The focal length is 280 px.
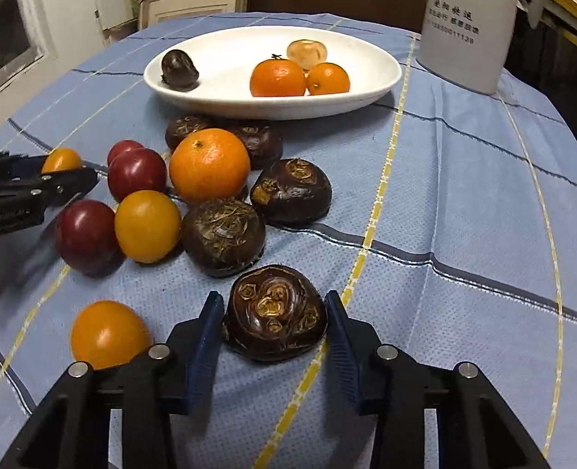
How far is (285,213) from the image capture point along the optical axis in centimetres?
14.7

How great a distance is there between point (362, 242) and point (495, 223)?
108 millimetres

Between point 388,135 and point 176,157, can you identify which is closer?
point 176,157

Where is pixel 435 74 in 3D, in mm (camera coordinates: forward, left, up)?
(319, -216, 228)

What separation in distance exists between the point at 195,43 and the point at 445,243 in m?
0.347

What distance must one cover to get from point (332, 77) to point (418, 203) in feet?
0.378

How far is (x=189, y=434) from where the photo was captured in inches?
3.64

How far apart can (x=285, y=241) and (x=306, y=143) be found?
0.089 m

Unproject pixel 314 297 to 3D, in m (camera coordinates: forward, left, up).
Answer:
(0.114, -0.011, -0.026)

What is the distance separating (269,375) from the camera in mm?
111

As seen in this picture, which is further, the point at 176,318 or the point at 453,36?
the point at 453,36

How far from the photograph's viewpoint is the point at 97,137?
0.716 feet

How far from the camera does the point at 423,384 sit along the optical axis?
63mm

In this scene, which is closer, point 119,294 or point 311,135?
point 119,294

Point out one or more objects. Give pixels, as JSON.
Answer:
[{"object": "dark brown water chestnut", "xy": [275, 319]}]

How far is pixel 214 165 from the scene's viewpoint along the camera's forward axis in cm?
13.9

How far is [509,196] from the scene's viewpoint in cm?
17.7

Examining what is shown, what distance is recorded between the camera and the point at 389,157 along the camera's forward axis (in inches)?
7.70
